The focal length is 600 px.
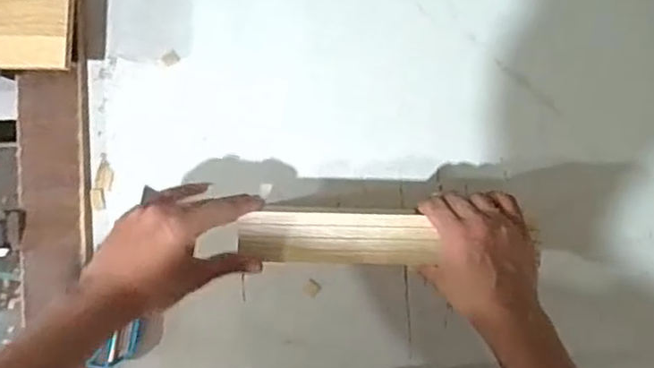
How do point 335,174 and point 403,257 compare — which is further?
point 335,174

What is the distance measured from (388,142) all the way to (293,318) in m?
0.23

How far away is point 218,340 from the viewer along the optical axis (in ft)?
2.40

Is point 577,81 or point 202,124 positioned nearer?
point 577,81

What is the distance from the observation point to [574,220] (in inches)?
27.20

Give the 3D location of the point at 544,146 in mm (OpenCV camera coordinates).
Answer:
(262, -45, 693)

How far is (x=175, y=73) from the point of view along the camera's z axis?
74.2cm

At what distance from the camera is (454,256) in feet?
1.84

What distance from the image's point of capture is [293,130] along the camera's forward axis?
2.404 ft

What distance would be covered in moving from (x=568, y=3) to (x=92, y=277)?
573 millimetres

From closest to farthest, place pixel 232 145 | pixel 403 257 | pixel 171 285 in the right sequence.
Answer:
pixel 171 285
pixel 403 257
pixel 232 145

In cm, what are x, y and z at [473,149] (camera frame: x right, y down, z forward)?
(17.8, -4.1, 70.5)

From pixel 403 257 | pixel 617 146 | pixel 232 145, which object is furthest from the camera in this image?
pixel 232 145

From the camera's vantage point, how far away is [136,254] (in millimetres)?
546

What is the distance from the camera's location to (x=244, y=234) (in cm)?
61.3

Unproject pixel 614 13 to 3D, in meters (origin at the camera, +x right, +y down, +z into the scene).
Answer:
(0.334, -0.198, 0.648)

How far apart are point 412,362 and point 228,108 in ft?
1.21

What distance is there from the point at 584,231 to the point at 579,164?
0.08 m

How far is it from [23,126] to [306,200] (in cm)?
32.2

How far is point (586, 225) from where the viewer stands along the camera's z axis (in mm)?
687

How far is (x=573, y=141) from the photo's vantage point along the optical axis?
681 mm

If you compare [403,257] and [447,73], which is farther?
[447,73]

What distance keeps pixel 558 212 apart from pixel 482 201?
17.2 cm
